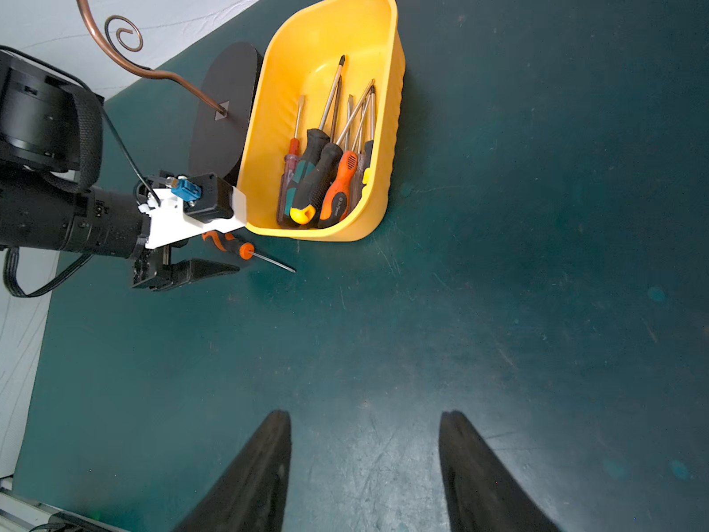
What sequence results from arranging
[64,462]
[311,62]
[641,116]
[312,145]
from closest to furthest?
[641,116] → [312,145] → [311,62] → [64,462]

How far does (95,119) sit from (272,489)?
283 millimetres

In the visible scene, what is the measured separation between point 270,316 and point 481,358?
228 mm

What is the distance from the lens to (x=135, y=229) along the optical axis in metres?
0.284

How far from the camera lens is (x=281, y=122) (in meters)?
0.371

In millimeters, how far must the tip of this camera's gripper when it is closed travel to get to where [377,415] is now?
201

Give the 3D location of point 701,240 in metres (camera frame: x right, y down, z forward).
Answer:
(0.247, -0.017, 0.214)

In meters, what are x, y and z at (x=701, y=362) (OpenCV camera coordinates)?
(0.231, 0.060, 0.201)

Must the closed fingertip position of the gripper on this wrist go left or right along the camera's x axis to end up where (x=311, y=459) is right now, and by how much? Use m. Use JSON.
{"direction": "left", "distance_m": 0.042}

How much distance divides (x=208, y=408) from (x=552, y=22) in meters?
0.537

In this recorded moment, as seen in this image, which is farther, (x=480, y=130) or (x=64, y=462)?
(x=64, y=462)

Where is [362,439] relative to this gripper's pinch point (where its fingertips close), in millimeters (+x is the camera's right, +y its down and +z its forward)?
(8, 101, 184)

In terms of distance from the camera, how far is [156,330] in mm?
429

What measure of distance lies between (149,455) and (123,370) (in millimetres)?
126

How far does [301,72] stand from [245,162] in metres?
0.149

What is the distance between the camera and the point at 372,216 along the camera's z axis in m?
0.297

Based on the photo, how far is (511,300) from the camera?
254 millimetres

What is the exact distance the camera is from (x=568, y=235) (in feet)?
0.811

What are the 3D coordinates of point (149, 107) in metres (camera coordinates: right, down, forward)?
(-0.403, -0.289, 0.574)

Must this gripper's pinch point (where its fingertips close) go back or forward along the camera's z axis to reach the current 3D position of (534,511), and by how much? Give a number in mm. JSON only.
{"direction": "back", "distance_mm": 36}

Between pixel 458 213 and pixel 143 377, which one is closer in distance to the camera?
pixel 458 213

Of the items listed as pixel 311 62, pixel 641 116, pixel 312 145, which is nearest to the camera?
pixel 641 116

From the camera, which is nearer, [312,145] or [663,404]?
[663,404]

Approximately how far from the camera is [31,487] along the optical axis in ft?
1.550

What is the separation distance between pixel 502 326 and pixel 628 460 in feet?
0.357

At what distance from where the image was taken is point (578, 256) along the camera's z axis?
0.791 ft

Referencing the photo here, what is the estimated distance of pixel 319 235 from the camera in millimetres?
276
